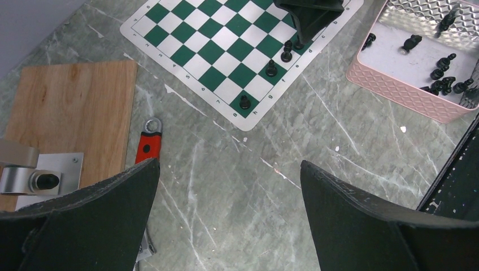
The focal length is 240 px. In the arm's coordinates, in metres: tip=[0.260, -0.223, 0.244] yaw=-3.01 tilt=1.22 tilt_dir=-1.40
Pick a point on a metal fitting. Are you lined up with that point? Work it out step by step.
Metal fitting: pixel (34, 178)
Where the gripper would land if it went straight down: (249, 198)
Gap right in the image ~ -0.293 m
Gap up in the image ~ 0.018 m
Image right, in the arm's axes = (cos(yaw), sin(yaw)) = (cos(-3.01), sin(-3.01)) = (-0.991, -0.131)
Image up, in the arm's axes = (-sin(yaw), cos(yaw)) = (0.131, -0.991)
Move = gap right * image right + gap up * image up = -0.293 * (-0.991, -0.131) + 0.018 * (0.131, -0.991) = (0.293, 0.021) m
Target = tip + move = (0.260, -0.223) + (0.293, 0.021) = (0.553, -0.202) m
Length of the move = sqrt(0.293**2 + 0.021**2) = 0.294 m
Lined up (within 0.02 m)? 0.294 >= 0.02, so no
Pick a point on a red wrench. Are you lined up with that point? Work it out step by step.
Red wrench: pixel (146, 144)
Where the gripper would land if it went straight down: (249, 198)
Gap right in the image ~ -0.164 m
Gap up in the image ~ 0.080 m
Image right, in the arm's axes = (cos(yaw), sin(yaw)) = (cos(-3.01), sin(-3.01)) = (-0.991, -0.131)
Image up, in the arm's axes = (-sin(yaw), cos(yaw)) = (0.131, -0.991)
Move = gap right * image right + gap up * image up = -0.164 * (-0.991, -0.131) + 0.080 * (0.131, -0.991) = (0.173, -0.058) m
Target = tip + move = (0.260, -0.223) + (0.173, -0.058) = (0.433, -0.281) m
Length of the move = sqrt(0.173**2 + (-0.058)**2) = 0.182 m
Lined up (within 0.02 m)? 0.182 >= 0.02, so no
